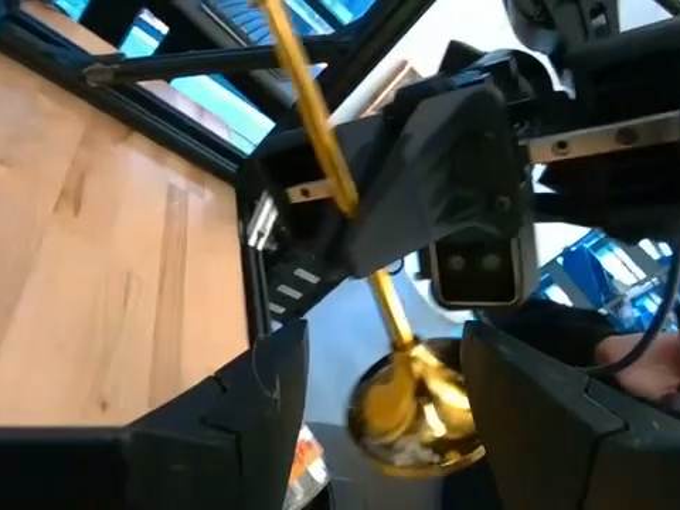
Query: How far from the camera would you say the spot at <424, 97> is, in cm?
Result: 17.8 centimeters
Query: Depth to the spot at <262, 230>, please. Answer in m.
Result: 0.563 meters
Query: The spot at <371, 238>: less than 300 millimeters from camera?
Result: yes
